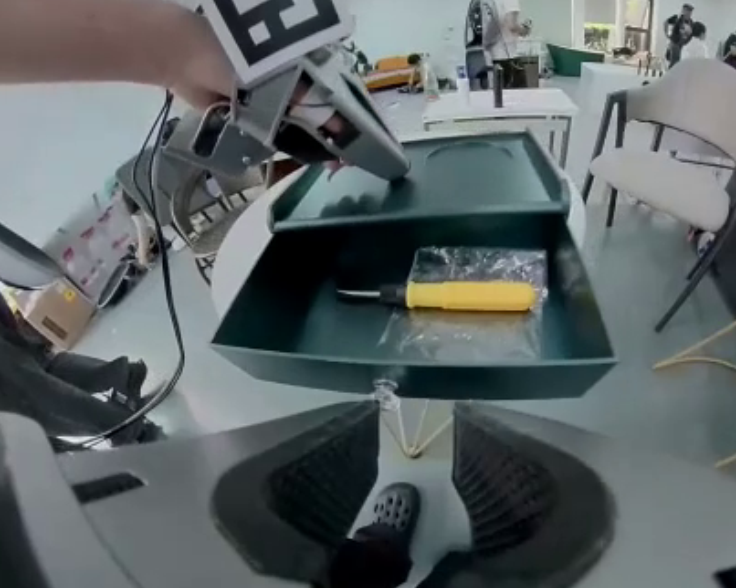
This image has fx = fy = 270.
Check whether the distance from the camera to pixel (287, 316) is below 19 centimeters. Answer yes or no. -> No.
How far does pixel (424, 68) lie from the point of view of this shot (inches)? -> ~37.3 inches.
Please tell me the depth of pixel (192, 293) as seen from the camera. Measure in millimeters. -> ~1566 millimeters.
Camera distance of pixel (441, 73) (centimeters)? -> ~434.2 centimeters.
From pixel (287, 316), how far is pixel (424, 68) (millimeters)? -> ~1262 millimeters.
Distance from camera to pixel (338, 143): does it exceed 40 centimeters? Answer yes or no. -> No.
